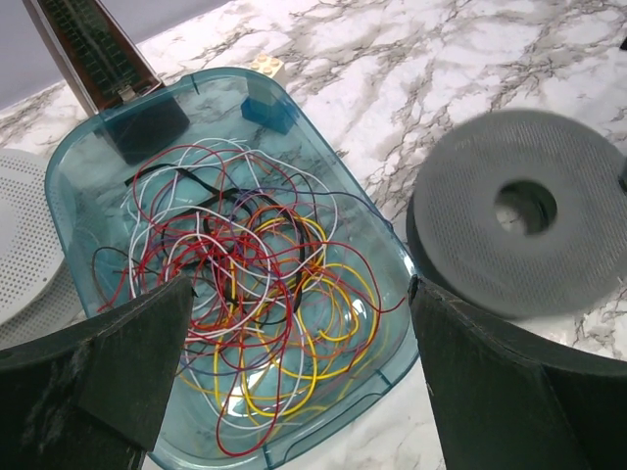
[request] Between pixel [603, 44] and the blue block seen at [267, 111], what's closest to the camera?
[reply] The blue block seen at [267, 111].
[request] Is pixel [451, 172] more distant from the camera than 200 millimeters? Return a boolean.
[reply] True
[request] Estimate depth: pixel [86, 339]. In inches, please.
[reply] Around 3.4 inches.
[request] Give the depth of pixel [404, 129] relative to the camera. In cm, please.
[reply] Around 48.1 centimeters.
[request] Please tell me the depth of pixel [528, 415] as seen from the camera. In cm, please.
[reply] Around 6.8 centimeters.
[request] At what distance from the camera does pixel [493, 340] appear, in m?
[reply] Around 0.087 meters.
